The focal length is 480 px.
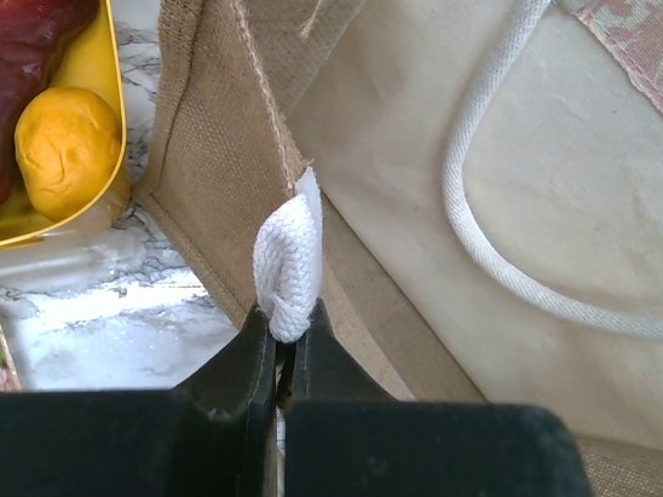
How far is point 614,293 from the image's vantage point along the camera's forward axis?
0.25 metres

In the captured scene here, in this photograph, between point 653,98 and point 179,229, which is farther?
point 179,229

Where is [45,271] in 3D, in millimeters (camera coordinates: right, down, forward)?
(-202, 16, 324)

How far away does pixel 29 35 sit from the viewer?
29.9 cm

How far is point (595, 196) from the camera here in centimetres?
24.1

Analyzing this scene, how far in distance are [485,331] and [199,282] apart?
0.21 meters

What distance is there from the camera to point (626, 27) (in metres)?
0.20

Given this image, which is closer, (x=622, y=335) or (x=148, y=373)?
(x=622, y=335)

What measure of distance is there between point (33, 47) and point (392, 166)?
0.25 m

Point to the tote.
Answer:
(226,132)

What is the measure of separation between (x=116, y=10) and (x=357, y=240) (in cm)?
26.2

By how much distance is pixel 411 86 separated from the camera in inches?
10.42

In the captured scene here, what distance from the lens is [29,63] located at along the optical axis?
29.6 centimetres

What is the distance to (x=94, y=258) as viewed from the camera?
334 mm

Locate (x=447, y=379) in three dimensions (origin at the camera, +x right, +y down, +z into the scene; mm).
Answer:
(94, 106, 388)

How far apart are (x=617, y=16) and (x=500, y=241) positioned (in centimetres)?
13.0

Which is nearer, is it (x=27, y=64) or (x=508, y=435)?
(x=508, y=435)

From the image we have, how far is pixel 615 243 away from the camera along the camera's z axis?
0.802 ft
